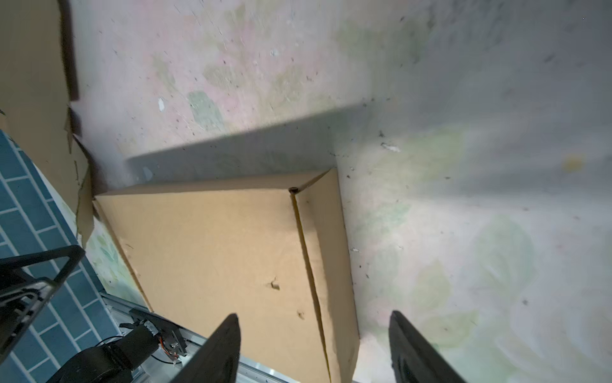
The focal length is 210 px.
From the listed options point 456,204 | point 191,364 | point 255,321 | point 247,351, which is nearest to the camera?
point 191,364

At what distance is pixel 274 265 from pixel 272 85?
12.0 centimetres

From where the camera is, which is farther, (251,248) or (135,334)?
(135,334)

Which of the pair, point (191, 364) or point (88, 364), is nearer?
point (191, 364)

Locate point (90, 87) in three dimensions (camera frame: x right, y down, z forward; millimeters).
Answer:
(-276, -132, 270)

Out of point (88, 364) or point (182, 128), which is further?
point (88, 364)

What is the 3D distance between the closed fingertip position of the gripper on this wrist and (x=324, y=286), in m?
0.041

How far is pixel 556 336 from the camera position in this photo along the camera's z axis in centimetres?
12.9

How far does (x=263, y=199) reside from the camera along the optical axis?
0.126m

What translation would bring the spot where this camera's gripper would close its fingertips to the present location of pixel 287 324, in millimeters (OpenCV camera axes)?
(-16, 34, 64)

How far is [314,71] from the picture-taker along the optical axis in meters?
0.140

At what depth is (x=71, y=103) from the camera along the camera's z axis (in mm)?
307

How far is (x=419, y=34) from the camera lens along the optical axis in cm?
11.1

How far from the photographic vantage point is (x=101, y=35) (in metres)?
0.225

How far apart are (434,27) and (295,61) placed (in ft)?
0.264

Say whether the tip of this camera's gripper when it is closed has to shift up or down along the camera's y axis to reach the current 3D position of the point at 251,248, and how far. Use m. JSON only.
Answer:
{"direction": "up", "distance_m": 0.020}

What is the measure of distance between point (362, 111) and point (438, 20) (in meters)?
0.052

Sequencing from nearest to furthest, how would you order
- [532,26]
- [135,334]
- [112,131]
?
[532,26]
[112,131]
[135,334]

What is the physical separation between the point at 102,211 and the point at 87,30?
0.183m

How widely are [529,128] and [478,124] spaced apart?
0.067 feet

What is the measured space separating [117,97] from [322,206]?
0.932 ft

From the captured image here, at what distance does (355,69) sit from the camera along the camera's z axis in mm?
129

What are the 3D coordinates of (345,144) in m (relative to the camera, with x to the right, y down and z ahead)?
(0.023, -0.036, 0.147)

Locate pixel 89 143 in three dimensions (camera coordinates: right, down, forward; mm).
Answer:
(-335, -81, 325)

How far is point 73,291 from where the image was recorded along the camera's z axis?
1.899ft

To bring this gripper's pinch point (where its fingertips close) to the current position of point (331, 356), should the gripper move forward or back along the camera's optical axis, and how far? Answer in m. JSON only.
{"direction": "forward", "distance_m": 0.056}

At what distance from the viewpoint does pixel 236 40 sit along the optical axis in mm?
158
